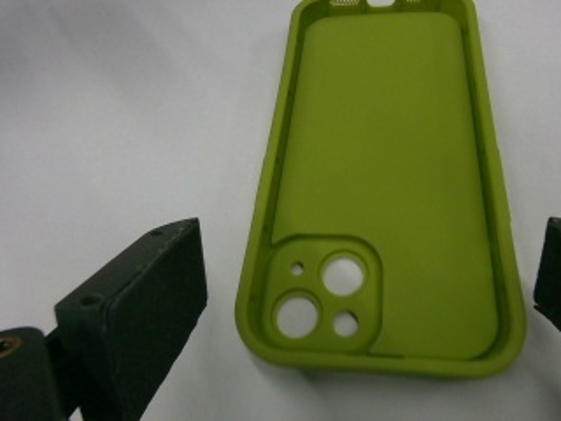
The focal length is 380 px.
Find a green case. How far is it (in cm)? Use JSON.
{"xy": [381, 200], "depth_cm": 13.0}
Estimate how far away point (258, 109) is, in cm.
15.7
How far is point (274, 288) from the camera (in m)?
0.12
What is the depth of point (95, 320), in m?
0.06
